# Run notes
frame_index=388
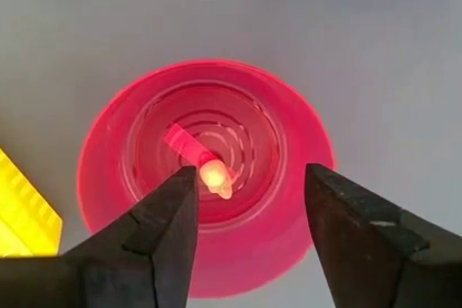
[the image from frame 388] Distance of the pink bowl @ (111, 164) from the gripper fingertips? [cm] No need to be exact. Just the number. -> 10
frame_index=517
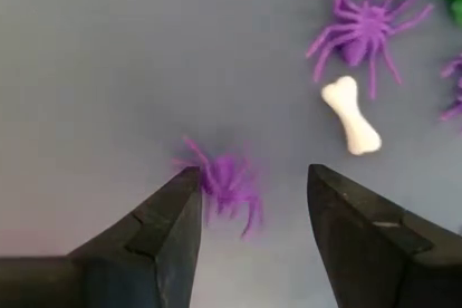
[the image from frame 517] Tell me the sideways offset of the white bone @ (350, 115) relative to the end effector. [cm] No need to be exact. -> right: 3
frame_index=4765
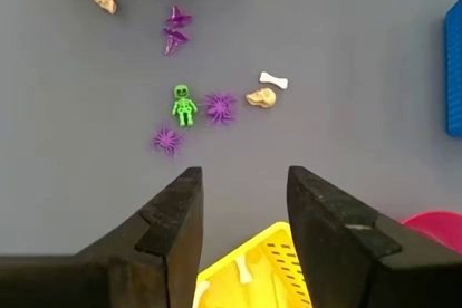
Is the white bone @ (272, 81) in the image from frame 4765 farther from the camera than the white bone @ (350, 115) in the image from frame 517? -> yes
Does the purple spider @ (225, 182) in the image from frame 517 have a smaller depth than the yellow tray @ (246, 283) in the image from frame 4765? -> yes
